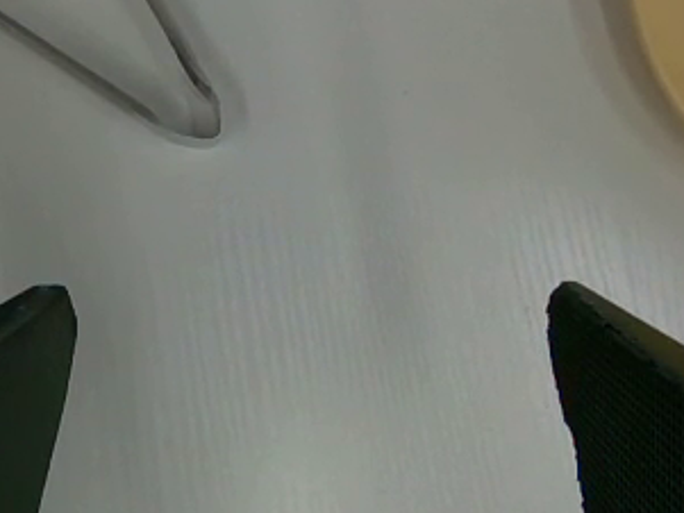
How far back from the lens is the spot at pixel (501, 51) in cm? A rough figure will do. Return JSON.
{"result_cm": 34}
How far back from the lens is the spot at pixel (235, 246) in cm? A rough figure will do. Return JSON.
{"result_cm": 33}
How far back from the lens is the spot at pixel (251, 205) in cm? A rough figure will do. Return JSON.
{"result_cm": 33}
